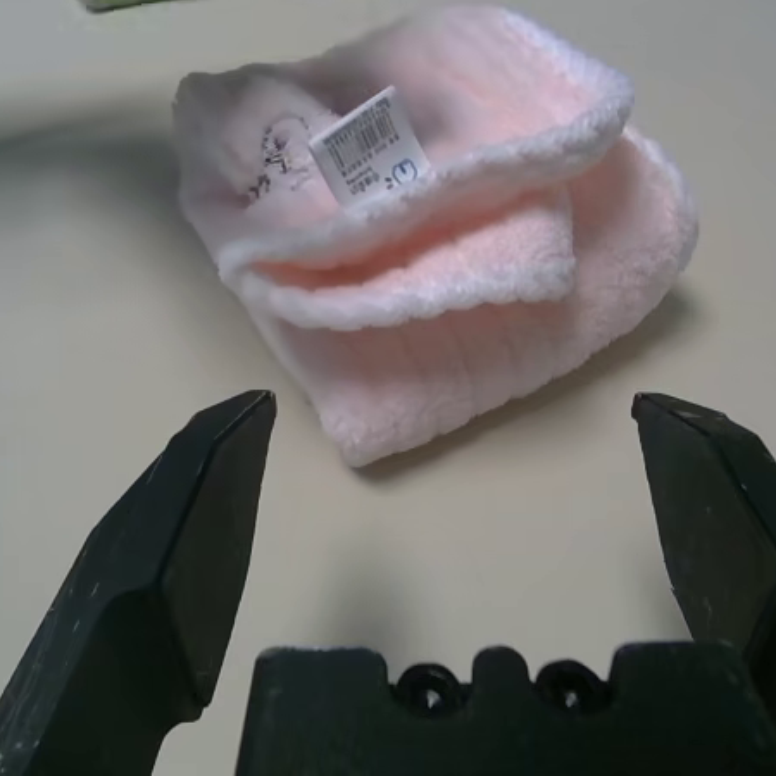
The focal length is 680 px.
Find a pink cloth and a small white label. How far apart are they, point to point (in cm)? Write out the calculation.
Pink cloth: pixel (421, 306), depth ≈ 16.3 cm
Small white label: pixel (368, 154), depth ≈ 16.7 cm
Gap across the image ≈ 4.0 cm
Depth gap = 16.7 - 16.3 = 0.4 cm
Distance = √(gap across the image² + depth gap²) = √(4.0² + 0.4²) = 4.0 cm
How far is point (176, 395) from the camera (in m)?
0.20
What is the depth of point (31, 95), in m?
0.31
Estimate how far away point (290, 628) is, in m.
0.16
